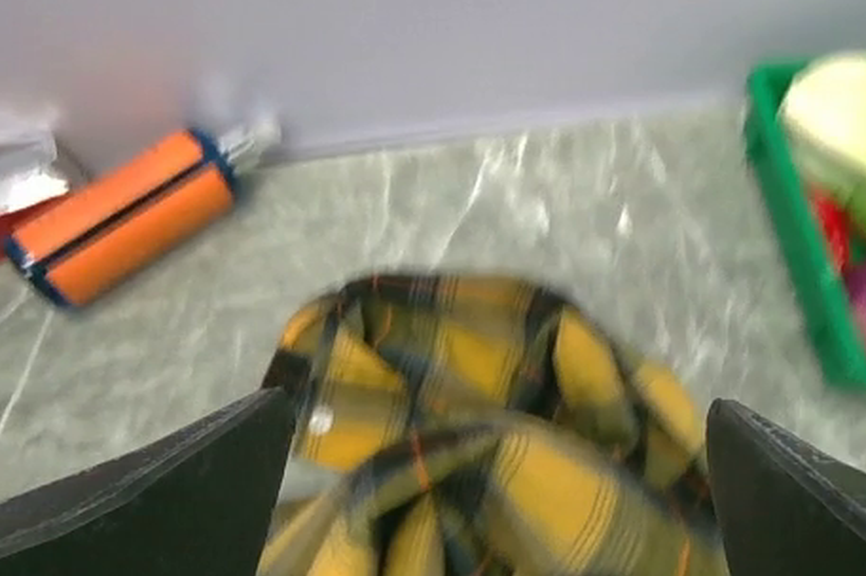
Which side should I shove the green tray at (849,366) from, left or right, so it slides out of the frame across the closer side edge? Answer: left
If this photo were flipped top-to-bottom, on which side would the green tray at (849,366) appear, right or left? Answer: right
